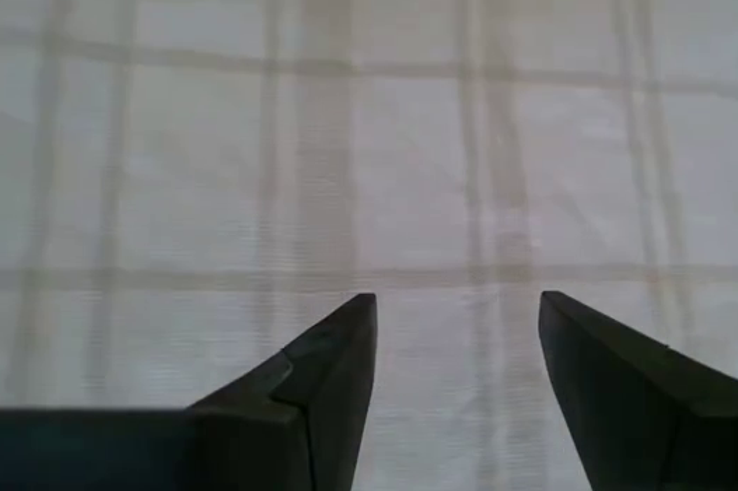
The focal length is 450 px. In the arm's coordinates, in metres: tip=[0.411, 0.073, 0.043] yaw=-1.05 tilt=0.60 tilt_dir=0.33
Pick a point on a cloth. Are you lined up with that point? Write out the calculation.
Cloth: pixel (261, 151)
Going straight down, the gripper lands at: (428, 328)
Error right in the image ≈ -0.059 m
Error up in the image ≈ 0.059 m
Image right, in the arm's axes = (cos(yaw), sin(yaw)) = (cos(-1.05), sin(-1.05)) = (0.498, -0.867)
Image up, in the arm's axes = (-sin(yaw), cos(yaw)) = (0.867, 0.498)
Move = error right * image right + error up * image up = -0.059 * (0.498, -0.867) + 0.059 * (0.867, 0.498) = (0.022, 0.081) m
Goal = tip + move = (0.411, 0.073) + (0.022, 0.081) = (0.433, 0.154) m
Distance to move = sqrt(0.022^2 + 0.081^2) = 0.084 m
Lined up (within 0.02 m)? 0.084 >= 0.02, so no
